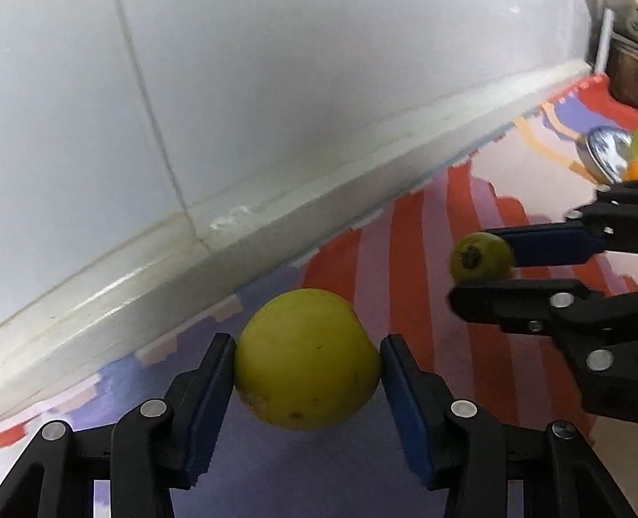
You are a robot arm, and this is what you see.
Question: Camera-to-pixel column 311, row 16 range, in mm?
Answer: 138 millimetres

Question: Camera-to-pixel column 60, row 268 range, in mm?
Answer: 129 millimetres

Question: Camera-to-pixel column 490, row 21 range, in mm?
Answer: 220 millimetres

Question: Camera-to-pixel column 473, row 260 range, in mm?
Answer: 127 millimetres

